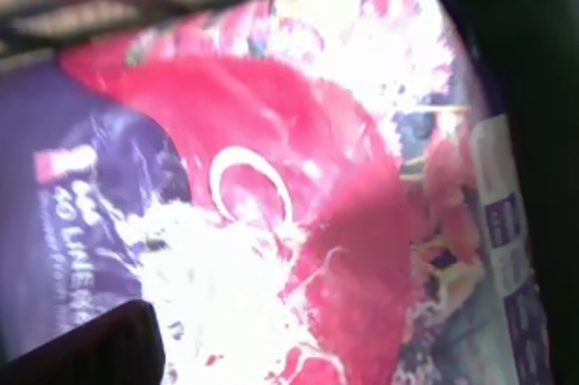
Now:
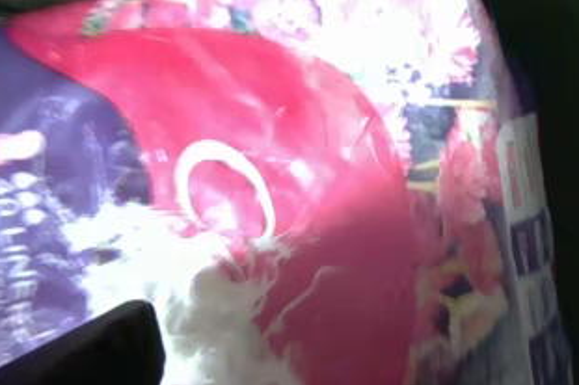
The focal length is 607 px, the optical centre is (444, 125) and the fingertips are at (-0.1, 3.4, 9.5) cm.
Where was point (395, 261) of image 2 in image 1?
[392, 240]
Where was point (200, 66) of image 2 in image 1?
[225, 86]
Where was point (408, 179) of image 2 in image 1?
[400, 172]
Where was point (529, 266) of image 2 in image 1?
[502, 240]
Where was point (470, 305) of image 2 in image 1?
[454, 273]
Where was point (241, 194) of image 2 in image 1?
[264, 190]
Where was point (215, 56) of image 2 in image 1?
[238, 79]
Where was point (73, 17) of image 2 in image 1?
[117, 50]
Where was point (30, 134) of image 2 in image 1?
[84, 149]
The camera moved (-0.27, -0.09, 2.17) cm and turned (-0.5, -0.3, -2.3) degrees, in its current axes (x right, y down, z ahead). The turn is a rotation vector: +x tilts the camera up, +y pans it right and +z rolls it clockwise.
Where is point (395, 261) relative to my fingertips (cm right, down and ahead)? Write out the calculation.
Match in image 1: (392, 240)
Lens distortion: small
Without the rotation = (392, 240) rotated by (0.5, 0.3, 2.3) degrees = (391, 232)
Shift in y = 232 − 261 = -29 px
Pixels from centre = 232 − 125 = 107 px
Depth = (focal length × move down − pixels from centre × move ahead) / shift = (607 × (-0.09) − 107 × 2.17) / (-29) = (-54.63 − 232.19) / (-29) = -286.82 / (-29) = 9.9 cm
Right of the camera = (x − centre x) × depth / focal length = (395 − 444) × 9.9 / 607 = -0.8 cm
Down from the camera = (y − centre y) × depth / focal length = (261 − 125) × 9.9 / 607 = 2.2 cm
Offset = (right, down, depth) − fingertips = (-0.8, 2.2, 9.9) − (-0.1, 3.4, 9.5) = (-0.7, -1.2, 0.4) cm
Between the fingers? maybe
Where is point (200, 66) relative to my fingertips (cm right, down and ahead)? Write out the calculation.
Match in image 1: (225, 86)
Lens distortion: small
Without the rotation = (225, 86) rotated by (0.5, 0.3, 2.3) degrees = (230, 72)
Shift in x = 230 − 200 = 30 px
Pixels from centre = 230 − 444 = -214 px
Depth = (focal length × move right − pixels from centre × move ahead) / shift = (607 × (-0.27) − (-214) × 2.17) / 30 = (-163.89 − (-464.38)) / 30 = 300.49 / 30 = 10.0 cm
Right of the camera = (x − centre x) × depth / focal length = (200 − 444) × 10.0 / 607 = -4.0 cm
Down from the camera = (y − centre y) × depth / focal length = (66 − 125) × 10.0 / 607 = -1.0 cm
Offset = (right, down, depth) − fingertips = (-4.0, -1.0, 10.0) − (-0.1, 3.4, 9.5) = (-3.9, -4.4, 0.5) cm
Between the fingers? no
